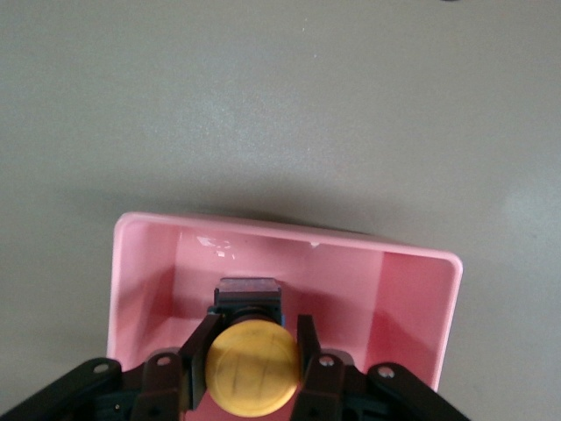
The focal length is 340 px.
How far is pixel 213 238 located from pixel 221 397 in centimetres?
9.6

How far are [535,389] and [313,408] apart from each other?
0.23 m

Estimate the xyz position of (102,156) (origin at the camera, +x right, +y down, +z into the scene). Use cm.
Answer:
(-10.6, -3.2, 19.7)

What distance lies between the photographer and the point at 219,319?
6.10 inches

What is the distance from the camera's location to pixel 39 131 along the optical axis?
19.4 cm

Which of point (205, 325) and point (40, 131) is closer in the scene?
point (205, 325)

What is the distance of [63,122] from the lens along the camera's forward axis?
0.637 feet

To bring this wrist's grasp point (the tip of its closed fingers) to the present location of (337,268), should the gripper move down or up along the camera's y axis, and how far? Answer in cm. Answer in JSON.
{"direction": "up", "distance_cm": 2.4}

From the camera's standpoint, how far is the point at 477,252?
216 mm

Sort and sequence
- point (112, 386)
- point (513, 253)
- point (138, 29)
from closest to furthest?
point (112, 386) < point (138, 29) < point (513, 253)

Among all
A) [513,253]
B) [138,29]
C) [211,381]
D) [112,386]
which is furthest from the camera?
[513,253]

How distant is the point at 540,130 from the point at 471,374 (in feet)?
0.54

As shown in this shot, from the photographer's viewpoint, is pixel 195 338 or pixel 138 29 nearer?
pixel 195 338

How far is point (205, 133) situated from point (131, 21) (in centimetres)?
7.4

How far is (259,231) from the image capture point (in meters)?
0.14

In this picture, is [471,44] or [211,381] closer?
[211,381]

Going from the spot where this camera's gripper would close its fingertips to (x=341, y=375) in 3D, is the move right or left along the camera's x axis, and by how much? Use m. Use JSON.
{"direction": "right", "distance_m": 0.030}

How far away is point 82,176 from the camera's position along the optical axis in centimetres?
19.8

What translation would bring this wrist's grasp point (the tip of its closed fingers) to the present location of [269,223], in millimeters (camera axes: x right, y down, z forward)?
(3, -53, 35)

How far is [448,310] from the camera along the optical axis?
0.488ft

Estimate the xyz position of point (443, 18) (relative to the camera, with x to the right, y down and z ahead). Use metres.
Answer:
(0.094, -0.113, 0.197)

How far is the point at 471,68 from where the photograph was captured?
0.20 meters

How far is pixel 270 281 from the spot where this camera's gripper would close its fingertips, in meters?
0.04

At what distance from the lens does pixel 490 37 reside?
0.20 m

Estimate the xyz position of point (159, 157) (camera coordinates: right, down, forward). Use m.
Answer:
(-0.073, -0.032, 0.199)

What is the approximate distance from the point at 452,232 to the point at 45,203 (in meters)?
0.25

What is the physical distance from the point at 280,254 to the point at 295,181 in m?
0.04
